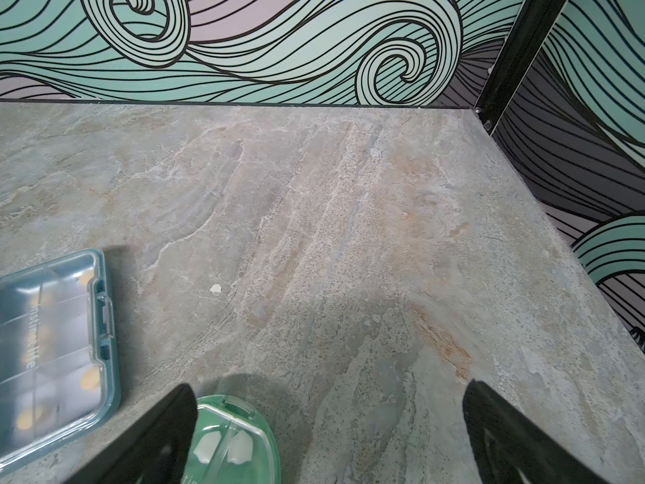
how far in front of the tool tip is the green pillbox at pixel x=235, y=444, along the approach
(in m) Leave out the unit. 0.021
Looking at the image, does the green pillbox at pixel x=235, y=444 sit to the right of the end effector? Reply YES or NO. NO
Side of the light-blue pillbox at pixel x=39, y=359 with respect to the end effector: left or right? left
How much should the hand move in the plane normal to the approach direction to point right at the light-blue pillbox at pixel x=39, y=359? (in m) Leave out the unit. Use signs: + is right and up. [-0.178, -0.050]
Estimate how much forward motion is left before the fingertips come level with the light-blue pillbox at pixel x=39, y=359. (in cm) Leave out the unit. 5.8
